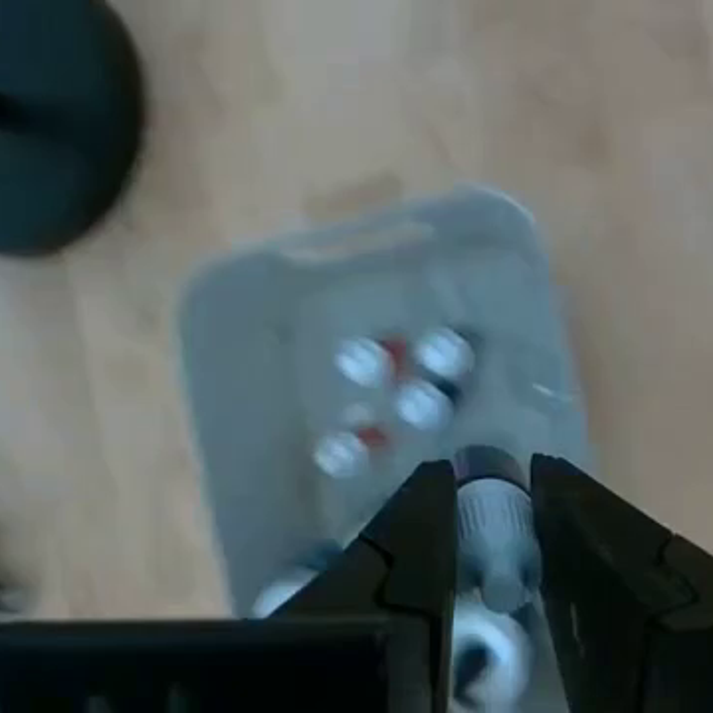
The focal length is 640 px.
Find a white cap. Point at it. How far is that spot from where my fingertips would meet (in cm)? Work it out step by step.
Where the fingertips would meet: pixel (486, 475), depth ≈ 11.0 cm
White cap: pixel (442, 349), depth ≈ 28.3 cm
Ahead = object depth - fingertip depth = 28.3 - 11.0 = 17.3 cm
Right of the fingertips ≈ -0.3 cm
Down from the fingertips ≈ -2.5 cm
Straight-line distance = √(ahead² + right² + down²) = √(17.3² + (-0.3)² + (-2.5)²) = 17.5 cm
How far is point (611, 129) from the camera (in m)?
0.268
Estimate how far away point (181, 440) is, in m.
0.326
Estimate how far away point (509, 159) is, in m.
0.279
